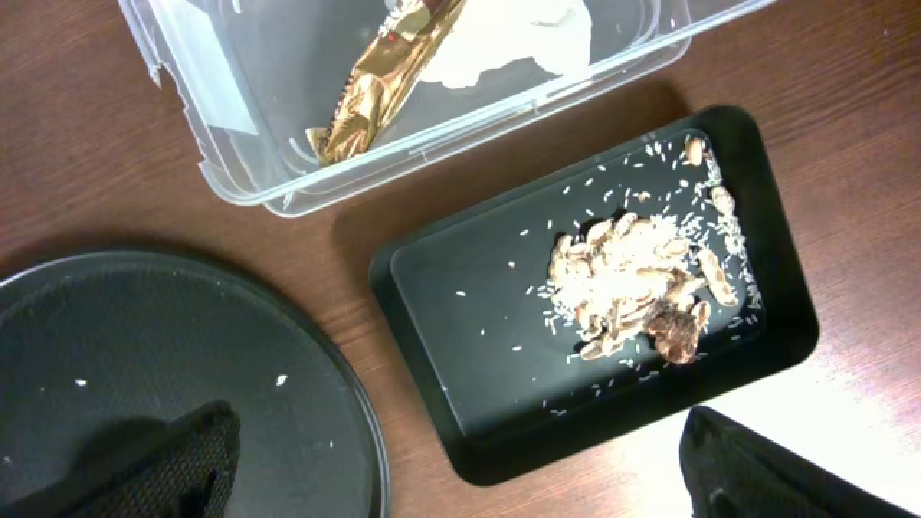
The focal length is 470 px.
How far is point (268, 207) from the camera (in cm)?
33.3
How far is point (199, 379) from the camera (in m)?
0.350
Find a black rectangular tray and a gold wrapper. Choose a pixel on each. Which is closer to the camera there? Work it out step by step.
Black rectangular tray: pixel (500, 376), depth ~ 35.4 cm
Gold wrapper: pixel (413, 30), depth ~ 26.8 cm
Depths: 26.8 < 35.4
Answer: gold wrapper
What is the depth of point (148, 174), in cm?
33.6
